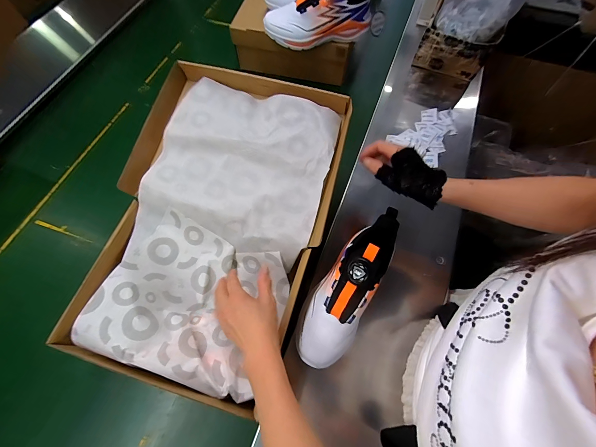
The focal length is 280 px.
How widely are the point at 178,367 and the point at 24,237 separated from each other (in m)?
0.475

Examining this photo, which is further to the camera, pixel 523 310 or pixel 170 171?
pixel 170 171

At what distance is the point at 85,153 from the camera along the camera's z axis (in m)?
0.665

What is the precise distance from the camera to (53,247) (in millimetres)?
579

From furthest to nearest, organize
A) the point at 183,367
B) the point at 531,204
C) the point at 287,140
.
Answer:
the point at 287,140
the point at 183,367
the point at 531,204

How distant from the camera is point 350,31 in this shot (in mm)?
643

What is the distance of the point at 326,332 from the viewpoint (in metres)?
0.426

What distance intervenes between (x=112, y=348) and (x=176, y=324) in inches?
3.31

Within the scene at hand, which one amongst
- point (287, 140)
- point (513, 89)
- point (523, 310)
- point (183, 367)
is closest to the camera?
point (523, 310)

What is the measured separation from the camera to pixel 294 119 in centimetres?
47.1

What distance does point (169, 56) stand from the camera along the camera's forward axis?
2.682ft

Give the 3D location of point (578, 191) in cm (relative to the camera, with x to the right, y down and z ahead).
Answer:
(33.4, -3.8, 33.3)

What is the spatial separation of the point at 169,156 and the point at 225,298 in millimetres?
265

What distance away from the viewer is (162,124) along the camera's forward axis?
1.664ft

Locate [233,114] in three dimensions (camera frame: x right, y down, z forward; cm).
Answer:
(-11.3, -19.1, 49.2)

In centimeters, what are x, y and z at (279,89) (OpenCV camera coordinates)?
(-3.3, -23.3, 48.6)

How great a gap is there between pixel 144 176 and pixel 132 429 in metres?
0.412

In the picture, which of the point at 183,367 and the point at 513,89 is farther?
the point at 513,89

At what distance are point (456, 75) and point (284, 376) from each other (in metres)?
0.802

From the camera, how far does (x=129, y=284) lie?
0.424 meters

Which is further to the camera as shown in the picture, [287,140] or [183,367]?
[287,140]

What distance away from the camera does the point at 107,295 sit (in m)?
0.406

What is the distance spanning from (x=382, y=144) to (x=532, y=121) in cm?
101.4
